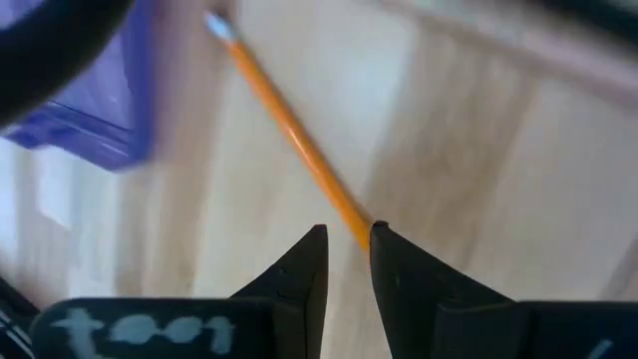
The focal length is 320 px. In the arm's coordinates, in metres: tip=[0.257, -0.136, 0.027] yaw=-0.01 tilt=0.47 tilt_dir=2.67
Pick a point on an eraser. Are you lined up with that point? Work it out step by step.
Eraser: at (355, 221)
Where the gripper would land: (379, 214)
Gap right in the image ≈ -0.011 m
Gap up in the image ≈ -0.005 m
Image right, in the arm's axes = (cos(yaw), sin(yaw)) = (cos(-0.01), sin(-0.01)) = (1.000, -0.010)
Image up, in the arm's axes = (-sin(yaw), cos(yaw)) = (0.010, 1.000)
Move = gap right × image right + gap up × image up = -0.011 × (1.000, -0.010) + (-0.005) × (0.010, 1.000) = (-0.011, -0.005) m
New position = tip + move = (0.257, -0.136) + (-0.011, -0.005) = (0.246, -0.141) m
Distance to move = √((-0.011)² + (-0.005)²) = 0.012 m
Lined up (within 0.02 m)? 0.012 < 0.02, so yes
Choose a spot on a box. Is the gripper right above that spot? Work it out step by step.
Box: at (90, 110)
Where the gripper would land: (379, 214)
Gap right in the image ≈ -0.201 m
Gap up in the image ≈ 0.052 m
Image right, in the arm's axes = (cos(yaw), sin(yaw)) = (cos(-0.01), sin(-0.01)) = (1.000, -0.010)
Image up, in the arm's axes = (-sin(yaw), cos(yaw)) = (0.010, 1.000)
Move = gap right × image right + gap up × image up = -0.201 × (1.000, -0.010) + 0.052 × (0.010, 1.000) = (-0.200, 0.054) m
New position = tip + move = (0.257, -0.136) + (-0.200, 0.054) = (0.057, -0.082) m
Distance to move = √((-0.200)² + 0.054²) = 0.207 m
Lined up (within 0.02 m)? 0.207 ≥ 0.02, so no
